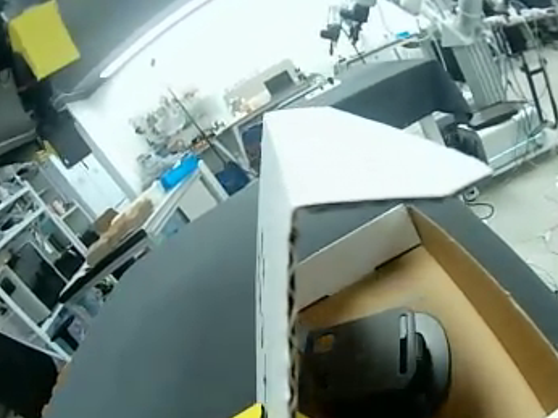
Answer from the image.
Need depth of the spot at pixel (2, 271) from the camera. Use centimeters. 215 cm.
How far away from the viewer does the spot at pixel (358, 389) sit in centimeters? 16 cm.
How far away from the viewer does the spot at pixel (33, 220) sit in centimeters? 279 cm.
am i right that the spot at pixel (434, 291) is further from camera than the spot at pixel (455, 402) Yes.
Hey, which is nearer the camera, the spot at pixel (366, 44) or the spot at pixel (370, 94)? The spot at pixel (370, 94).
